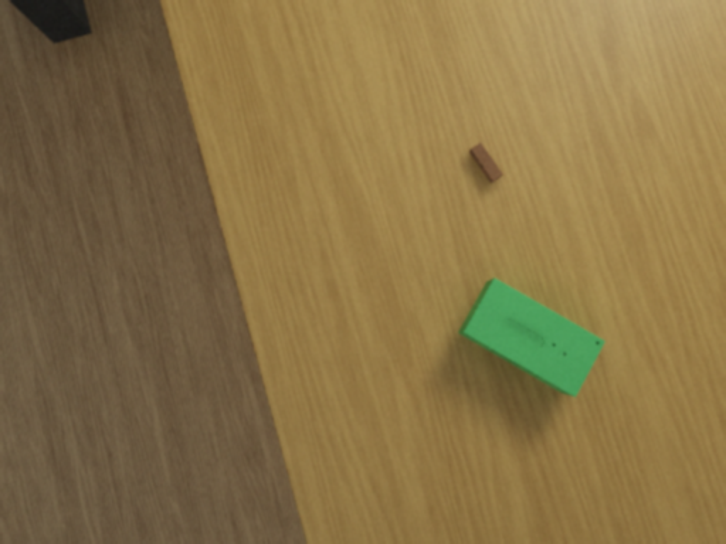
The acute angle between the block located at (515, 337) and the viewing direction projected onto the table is 59 deg.
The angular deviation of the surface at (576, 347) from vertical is 90 deg.
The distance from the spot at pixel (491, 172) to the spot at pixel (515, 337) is 11in.
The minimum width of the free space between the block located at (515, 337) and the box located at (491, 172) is 6in.
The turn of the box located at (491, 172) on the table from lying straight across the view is 57 deg.
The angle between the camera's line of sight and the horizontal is 84 deg.
